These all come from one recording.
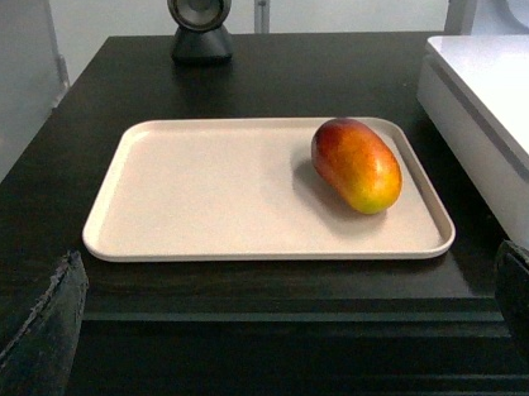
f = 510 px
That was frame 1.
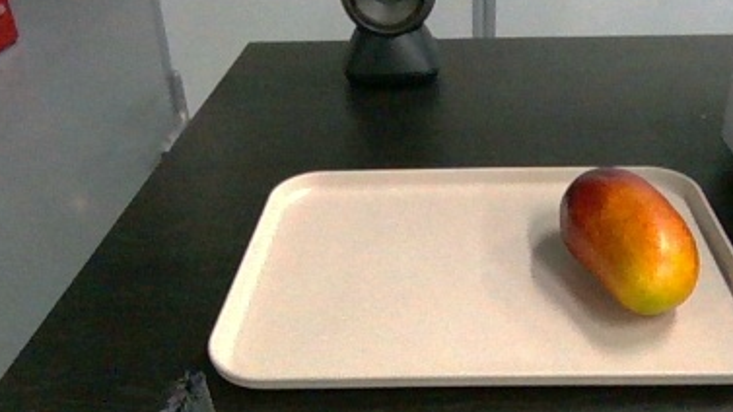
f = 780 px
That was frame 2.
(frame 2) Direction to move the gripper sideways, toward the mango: right.
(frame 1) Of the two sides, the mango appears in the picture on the right.
